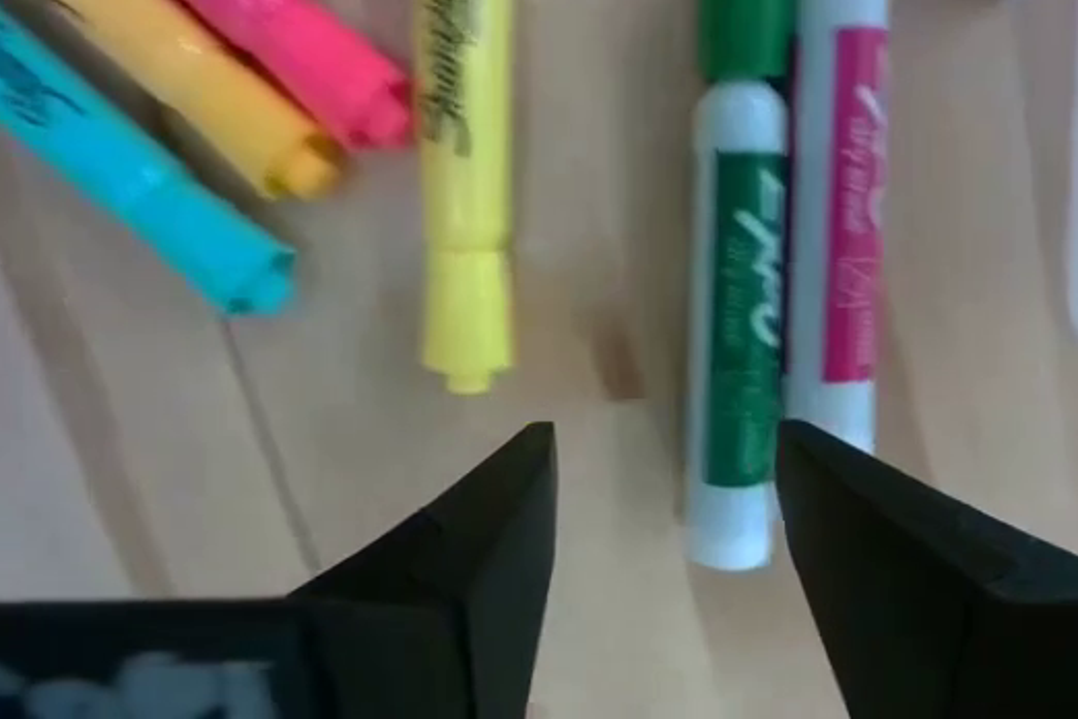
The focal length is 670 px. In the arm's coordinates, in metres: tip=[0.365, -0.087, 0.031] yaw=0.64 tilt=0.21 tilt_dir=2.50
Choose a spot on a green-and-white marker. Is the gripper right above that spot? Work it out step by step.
Green-and-white marker: at (738, 288)
Spot straight below the gripper: (673, 402)
Gap right in the picture ≈ 0.011 m
Gap up in the picture ≈ 0.026 m
Picture right, in the arm's axes = (cos(yaw), sin(yaw)) = (cos(0.64), sin(0.64)) = (0.802, 0.597)
Picture up, in the arm's axes = (-sin(yaw), cos(yaw)) = (-0.597, 0.802)
Move = gap right * picture right + gap up * picture up = 0.011 * (0.802, 0.597) + 0.026 * (-0.597, 0.802) = (-0.007, 0.027) m
Target = tip + move = (0.365, -0.087) + (-0.007, 0.027) = (0.358, -0.060) m
Distance to move = sqrt((-0.007)^2 + 0.027^2) = 0.028 m
Lined up (within 0.02 m)? 0.028 >= 0.02, so no
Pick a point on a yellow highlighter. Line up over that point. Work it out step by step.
Yellow highlighter: at (467, 162)
Spot straight below the gripper: (673, 402)
Gap right in the picture ≈ -0.039 m
Gap up in the picture ≈ 0.049 m
Picture right, in the arm's axes = (cos(yaw), sin(yaw)) = (cos(0.64), sin(0.64)) = (0.802, 0.597)
Picture up, in the arm's axes = (-sin(yaw), cos(yaw)) = (-0.597, 0.802)
Move = gap right * picture right + gap up * picture up = -0.039 * (0.802, 0.597) + 0.049 * (-0.597, 0.802) = (-0.061, 0.016) m
Target = tip + move = (0.365, -0.087) + (-0.061, 0.016) = (0.304, -0.071) m
Distance to move = sqrt((-0.061)^2 + 0.016^2) = 0.063 m
Lined up to begin with (within 0.02 m)? 0.063 >= 0.02, so no
